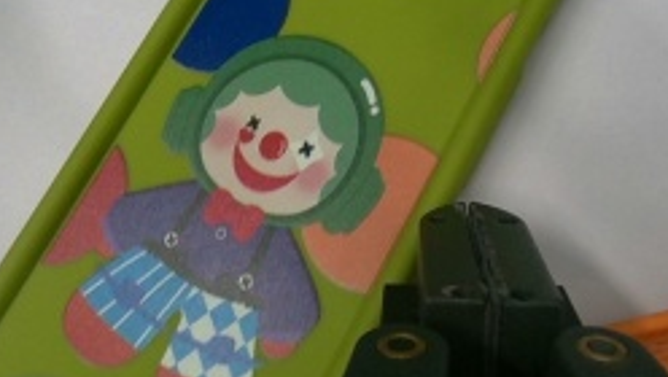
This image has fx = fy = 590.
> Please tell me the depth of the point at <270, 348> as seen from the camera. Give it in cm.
10.8cm
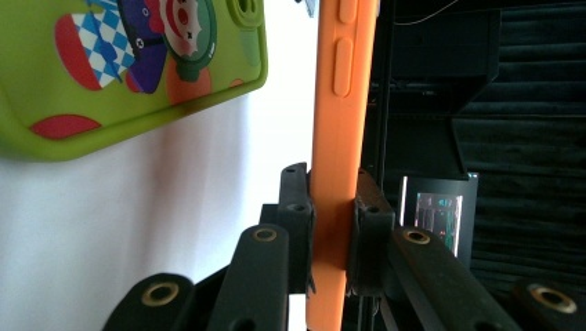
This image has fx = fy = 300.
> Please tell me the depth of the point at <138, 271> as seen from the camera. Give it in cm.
11.4cm
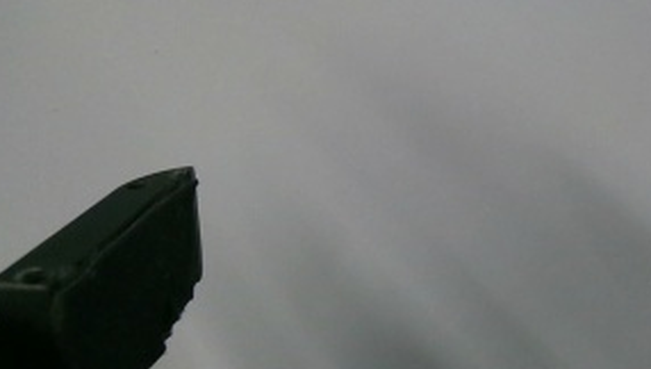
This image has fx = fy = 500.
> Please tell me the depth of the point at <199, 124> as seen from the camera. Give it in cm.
18.4cm
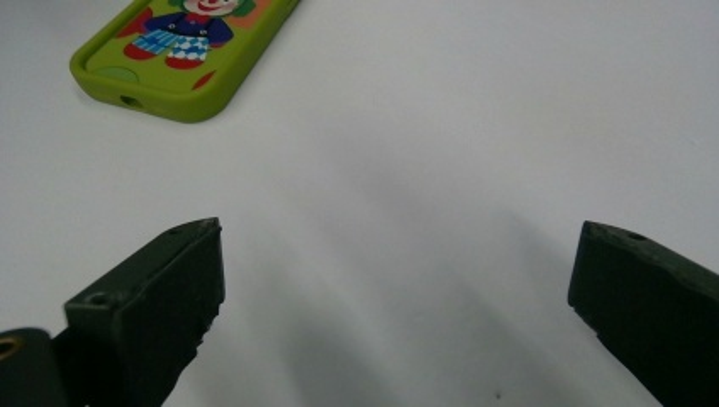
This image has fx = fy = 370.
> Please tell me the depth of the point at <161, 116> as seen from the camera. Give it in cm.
16.3cm
